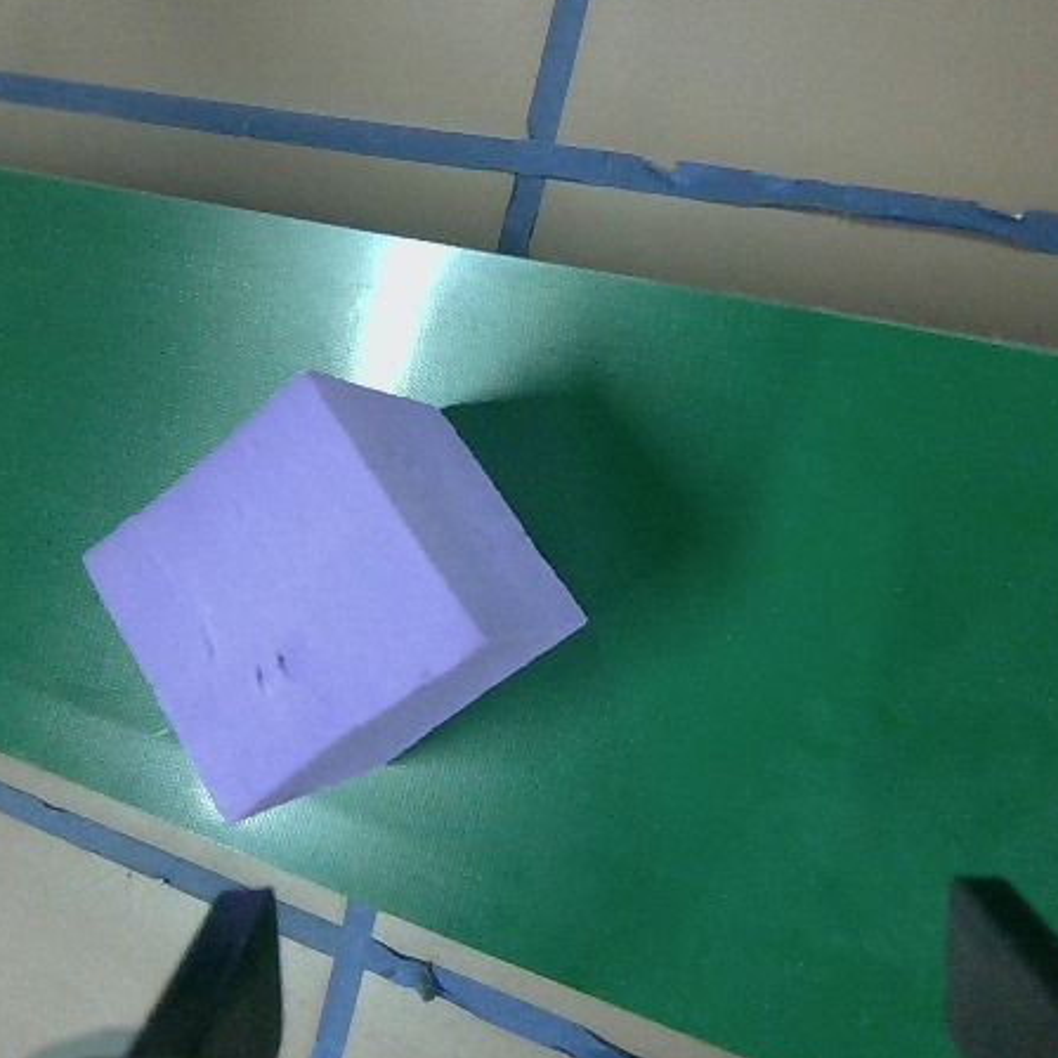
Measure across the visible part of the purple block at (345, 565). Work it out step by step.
Physical size ≈ 7.9 cm
Opposite edges: (159, 696), (481, 471)
Size in the image = √((481 - 159)² + (696 - 471)²) = 393 px
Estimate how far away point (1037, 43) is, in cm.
26.9
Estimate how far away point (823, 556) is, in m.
0.218
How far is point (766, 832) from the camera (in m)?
0.220
